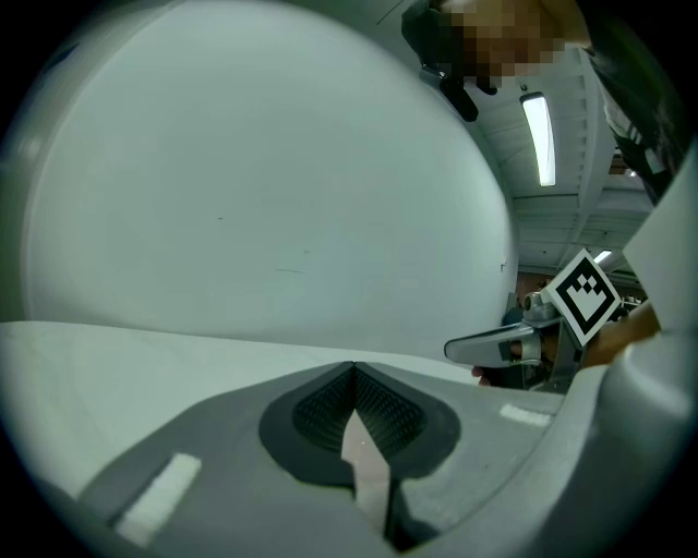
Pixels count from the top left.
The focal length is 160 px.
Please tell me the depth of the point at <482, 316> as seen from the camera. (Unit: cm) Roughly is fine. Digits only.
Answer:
110
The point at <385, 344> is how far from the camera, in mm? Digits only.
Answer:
527
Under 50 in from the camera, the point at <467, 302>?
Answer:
yes
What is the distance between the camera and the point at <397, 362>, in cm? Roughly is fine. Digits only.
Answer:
33
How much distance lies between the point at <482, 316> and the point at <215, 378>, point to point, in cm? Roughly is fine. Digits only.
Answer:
157
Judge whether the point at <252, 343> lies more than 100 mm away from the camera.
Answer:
yes
